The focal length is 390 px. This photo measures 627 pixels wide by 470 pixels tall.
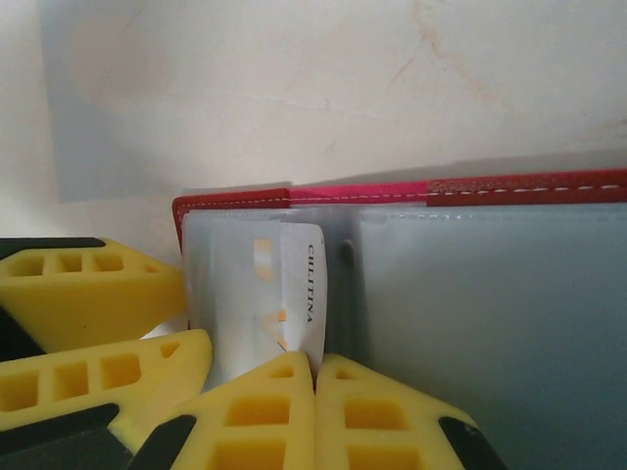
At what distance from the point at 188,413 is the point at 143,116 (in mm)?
129

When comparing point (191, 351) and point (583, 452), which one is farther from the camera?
point (191, 351)

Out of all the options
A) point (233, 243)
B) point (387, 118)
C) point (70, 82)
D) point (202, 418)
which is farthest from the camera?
point (70, 82)

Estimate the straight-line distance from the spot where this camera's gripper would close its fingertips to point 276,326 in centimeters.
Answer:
1.6

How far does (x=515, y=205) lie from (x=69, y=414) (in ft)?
0.35

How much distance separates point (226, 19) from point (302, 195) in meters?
0.06

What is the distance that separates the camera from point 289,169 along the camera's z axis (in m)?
0.11

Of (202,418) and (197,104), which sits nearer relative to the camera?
(202,418)

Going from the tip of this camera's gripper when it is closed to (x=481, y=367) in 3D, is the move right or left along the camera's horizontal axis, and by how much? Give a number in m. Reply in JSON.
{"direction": "right", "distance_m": 0.033}

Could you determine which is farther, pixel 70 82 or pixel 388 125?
pixel 70 82

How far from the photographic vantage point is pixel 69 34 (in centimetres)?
18.9

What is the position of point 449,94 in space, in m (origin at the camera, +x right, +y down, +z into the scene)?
(0.027, -0.028, 0.076)

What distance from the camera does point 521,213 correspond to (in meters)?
0.07

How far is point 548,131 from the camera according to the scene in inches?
2.59

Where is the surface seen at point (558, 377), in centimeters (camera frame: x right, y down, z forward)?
(4.4, 2.6, 6.8)

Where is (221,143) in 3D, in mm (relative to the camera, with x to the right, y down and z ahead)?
(-29, -30, 125)

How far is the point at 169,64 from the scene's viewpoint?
0.14 meters

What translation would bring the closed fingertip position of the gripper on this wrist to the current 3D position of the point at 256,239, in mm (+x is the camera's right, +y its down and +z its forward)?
(-17, -32, 12)

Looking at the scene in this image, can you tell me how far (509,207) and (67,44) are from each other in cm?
22.2

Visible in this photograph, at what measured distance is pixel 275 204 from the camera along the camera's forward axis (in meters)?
0.11

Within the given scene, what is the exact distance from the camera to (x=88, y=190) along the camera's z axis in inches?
8.12

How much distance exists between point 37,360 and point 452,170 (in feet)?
0.37

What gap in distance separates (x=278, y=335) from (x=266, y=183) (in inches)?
1.73

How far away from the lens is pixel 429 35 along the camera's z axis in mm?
76

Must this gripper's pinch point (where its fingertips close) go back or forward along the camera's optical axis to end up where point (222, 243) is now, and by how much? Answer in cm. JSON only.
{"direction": "forward", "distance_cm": 2.5}

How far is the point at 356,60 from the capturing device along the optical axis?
0.289 feet

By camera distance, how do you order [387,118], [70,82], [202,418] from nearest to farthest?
[202,418]
[387,118]
[70,82]
